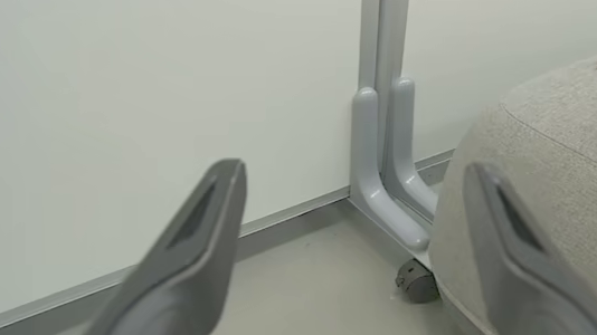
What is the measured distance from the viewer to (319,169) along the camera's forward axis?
0.769m

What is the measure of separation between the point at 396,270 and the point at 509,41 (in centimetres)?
41.2

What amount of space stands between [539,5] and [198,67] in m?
0.577

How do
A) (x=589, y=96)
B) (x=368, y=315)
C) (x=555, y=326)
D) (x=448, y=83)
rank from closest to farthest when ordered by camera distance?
(x=555, y=326)
(x=589, y=96)
(x=368, y=315)
(x=448, y=83)

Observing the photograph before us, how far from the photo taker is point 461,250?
53.8cm

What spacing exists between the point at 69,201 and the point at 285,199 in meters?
0.279

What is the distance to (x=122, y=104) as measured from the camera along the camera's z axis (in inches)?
22.86

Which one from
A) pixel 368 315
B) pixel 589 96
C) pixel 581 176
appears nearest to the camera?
pixel 581 176

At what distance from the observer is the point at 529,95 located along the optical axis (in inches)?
20.09

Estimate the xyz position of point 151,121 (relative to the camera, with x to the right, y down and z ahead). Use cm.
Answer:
(-15.7, -5.1, 60.6)

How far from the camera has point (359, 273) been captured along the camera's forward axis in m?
0.770

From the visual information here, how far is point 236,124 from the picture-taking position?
2.181 ft

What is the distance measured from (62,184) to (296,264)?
13.30 inches

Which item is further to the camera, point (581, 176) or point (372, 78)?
point (372, 78)

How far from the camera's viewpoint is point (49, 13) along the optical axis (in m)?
0.504

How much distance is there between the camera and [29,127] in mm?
544

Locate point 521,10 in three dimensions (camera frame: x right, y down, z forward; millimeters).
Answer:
(355, -249, 835)

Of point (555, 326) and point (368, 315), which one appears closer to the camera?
point (555, 326)

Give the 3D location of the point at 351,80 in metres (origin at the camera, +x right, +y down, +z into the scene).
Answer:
(0.073, -0.115, 0.724)

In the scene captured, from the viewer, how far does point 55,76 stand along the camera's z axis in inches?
20.98

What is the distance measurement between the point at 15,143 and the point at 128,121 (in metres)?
0.108

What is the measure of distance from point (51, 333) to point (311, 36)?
48.2 cm

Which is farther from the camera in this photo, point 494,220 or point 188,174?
point 188,174
